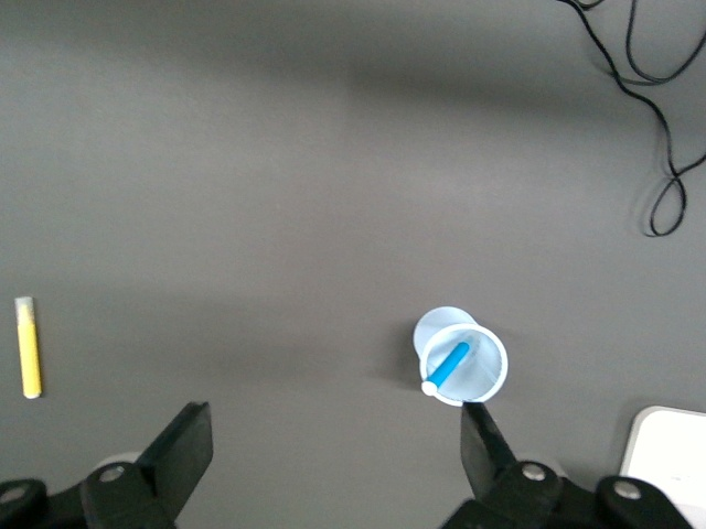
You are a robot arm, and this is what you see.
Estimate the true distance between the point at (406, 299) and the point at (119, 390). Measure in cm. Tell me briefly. distance from the point at (406, 299) to the point at (119, 390) is roughly 39.3cm
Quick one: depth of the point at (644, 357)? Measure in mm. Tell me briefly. The camera is separated from the point at (644, 357) by 538mm.
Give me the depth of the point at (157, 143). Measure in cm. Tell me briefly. The point at (157, 143) is at a depth of 51.0cm.
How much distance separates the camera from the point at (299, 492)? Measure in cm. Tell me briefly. The z-distance from the camera to the point at (299, 492) is 57.2cm.
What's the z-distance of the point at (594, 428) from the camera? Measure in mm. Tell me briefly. The depth of the point at (594, 428) is 552mm.
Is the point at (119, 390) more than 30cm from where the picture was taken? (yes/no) Yes.
